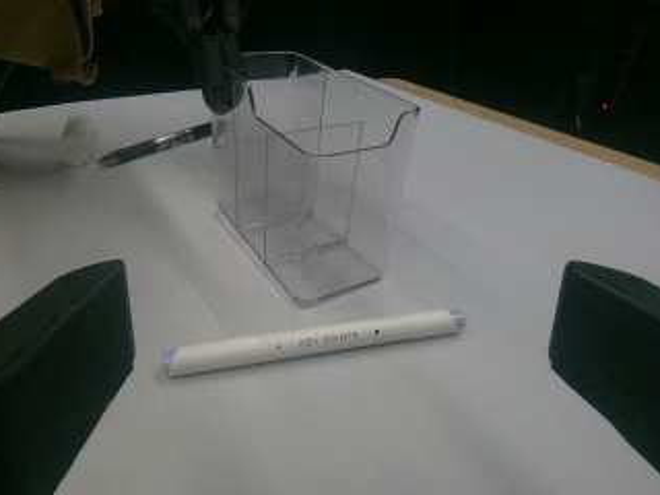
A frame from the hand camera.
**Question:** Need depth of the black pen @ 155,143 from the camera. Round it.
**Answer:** It's about 16 inches away.

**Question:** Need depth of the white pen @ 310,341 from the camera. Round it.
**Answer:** It's about 8 inches away.

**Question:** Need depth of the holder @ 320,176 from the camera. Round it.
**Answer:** It's about 8 inches away.

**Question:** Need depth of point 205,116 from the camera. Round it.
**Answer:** It's about 20 inches away.

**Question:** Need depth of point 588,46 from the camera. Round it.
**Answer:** It's about 71 inches away.

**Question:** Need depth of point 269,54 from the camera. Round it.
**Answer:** It's about 11 inches away.

